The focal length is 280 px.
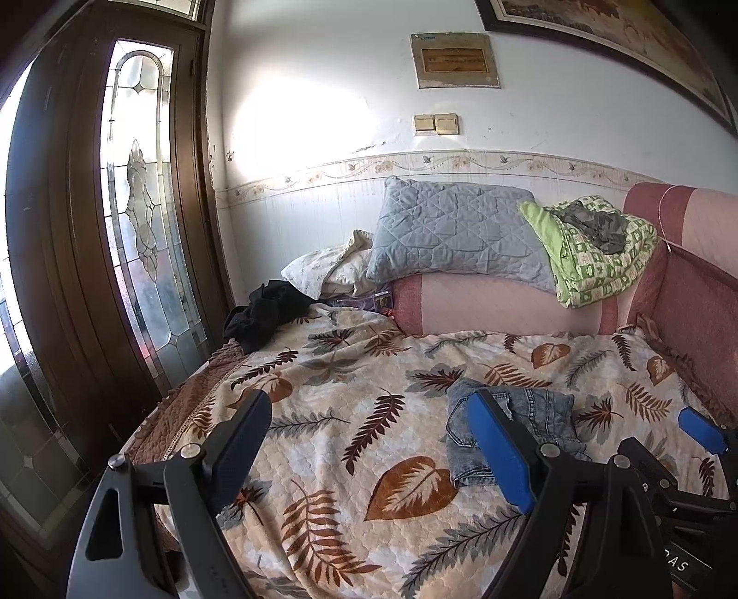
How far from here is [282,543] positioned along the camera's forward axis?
11.01 inches

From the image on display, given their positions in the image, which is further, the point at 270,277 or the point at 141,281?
the point at 270,277

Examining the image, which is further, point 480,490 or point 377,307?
point 377,307

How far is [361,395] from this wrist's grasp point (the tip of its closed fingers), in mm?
474

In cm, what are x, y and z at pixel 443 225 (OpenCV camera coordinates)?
(23.1, -27.6, 80.9)

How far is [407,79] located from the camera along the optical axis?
0.807 metres

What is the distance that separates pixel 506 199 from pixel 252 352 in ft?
3.119

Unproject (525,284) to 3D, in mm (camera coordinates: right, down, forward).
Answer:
(473, -95, 752)

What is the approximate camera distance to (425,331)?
0.857 m

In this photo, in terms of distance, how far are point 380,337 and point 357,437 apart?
35.6 cm

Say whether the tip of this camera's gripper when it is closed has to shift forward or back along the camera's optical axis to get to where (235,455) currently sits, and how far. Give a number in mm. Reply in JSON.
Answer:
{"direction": "back", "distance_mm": 50}

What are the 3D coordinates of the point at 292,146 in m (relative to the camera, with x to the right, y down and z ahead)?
(-0.322, -0.730, 1.028)

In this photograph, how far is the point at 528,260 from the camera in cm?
71.1

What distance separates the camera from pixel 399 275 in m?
0.866

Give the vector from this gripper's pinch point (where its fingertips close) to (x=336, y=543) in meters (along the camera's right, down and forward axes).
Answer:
(-0.042, 0.268, 0.154)

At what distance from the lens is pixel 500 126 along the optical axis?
0.799 meters

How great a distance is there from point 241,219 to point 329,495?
49.96 inches

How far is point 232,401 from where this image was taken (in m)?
0.566

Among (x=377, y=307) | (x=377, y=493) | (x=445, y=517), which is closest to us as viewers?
(x=445, y=517)

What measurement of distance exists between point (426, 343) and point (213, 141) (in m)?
1.320

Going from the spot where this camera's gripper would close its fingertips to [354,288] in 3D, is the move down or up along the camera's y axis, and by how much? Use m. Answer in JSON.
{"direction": "up", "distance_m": 0.123}

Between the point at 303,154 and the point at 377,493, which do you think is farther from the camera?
the point at 303,154

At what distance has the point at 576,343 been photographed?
2.170ft

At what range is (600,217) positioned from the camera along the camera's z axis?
25.05 inches

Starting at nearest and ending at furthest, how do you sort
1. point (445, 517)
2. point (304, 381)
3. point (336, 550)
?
1. point (336, 550)
2. point (445, 517)
3. point (304, 381)

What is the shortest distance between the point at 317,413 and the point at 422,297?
1.586ft

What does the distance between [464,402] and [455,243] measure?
482 millimetres
